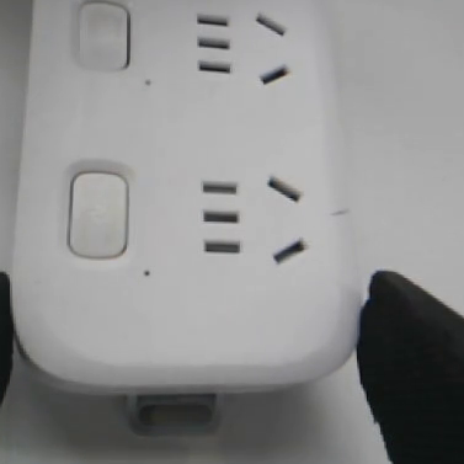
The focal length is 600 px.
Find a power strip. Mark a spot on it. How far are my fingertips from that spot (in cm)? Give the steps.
Where the fingertips would meet: pixel (193, 340), depth ~ 12.0 cm
Power strip: pixel (187, 319), depth ~ 10.4 cm
Forward = object depth - fingertip depth = 10.4 - 12.0 = -1.6 cm
Right of the fingertips ~ -0.1 cm
Down from the fingertips ~ -0.8 cm
Straight-line distance = sqrt(forward**2 + right**2 + down**2) = sqrt((-1.6)**2 + (-0.1)**2 + (-0.8)**2) = 1.8 cm
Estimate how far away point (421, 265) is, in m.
0.16
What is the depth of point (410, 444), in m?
0.10
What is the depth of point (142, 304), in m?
0.10
